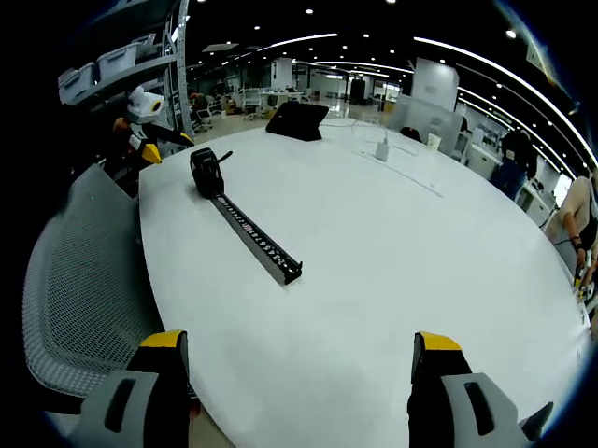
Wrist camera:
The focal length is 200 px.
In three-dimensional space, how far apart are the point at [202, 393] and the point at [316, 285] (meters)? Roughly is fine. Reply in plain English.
Estimated: 0.17 m.
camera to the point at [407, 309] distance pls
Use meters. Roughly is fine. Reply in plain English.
Estimated at 0.20 m.
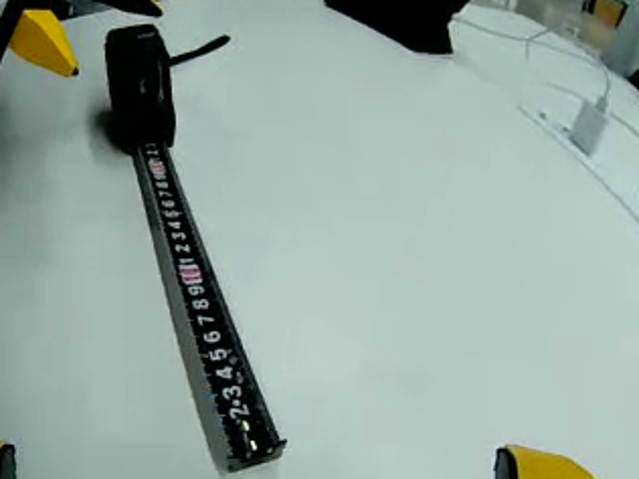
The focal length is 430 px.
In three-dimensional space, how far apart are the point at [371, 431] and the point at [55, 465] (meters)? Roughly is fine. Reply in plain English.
Estimated: 0.15 m.
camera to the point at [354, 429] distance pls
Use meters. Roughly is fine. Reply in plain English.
Estimated at 0.19 m.
